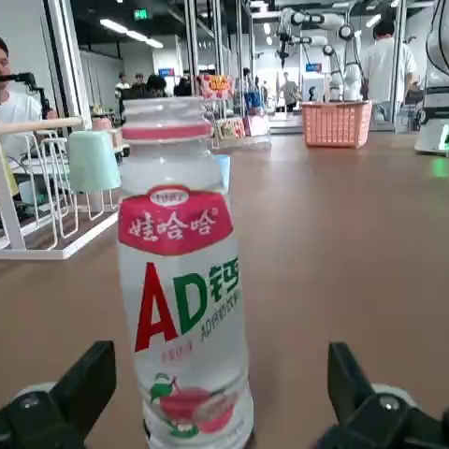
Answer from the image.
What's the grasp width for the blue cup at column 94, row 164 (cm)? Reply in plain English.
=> That'd be about 6.5 centimetres.
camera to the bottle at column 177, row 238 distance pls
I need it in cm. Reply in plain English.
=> I'd estimate 15.3 centimetres.
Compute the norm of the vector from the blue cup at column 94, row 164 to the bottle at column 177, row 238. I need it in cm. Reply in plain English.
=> Best guess: 43.4 centimetres.
